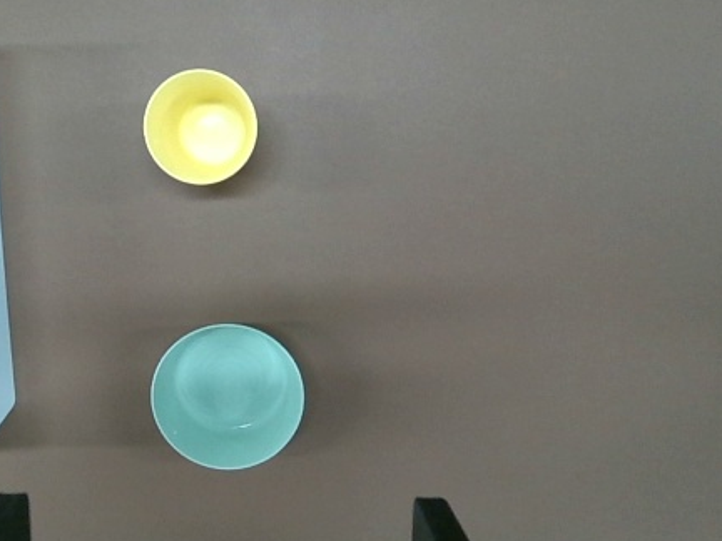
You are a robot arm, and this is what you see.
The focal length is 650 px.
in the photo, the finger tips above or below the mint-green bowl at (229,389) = below
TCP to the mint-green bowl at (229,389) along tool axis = 383 mm
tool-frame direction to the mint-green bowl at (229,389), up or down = down
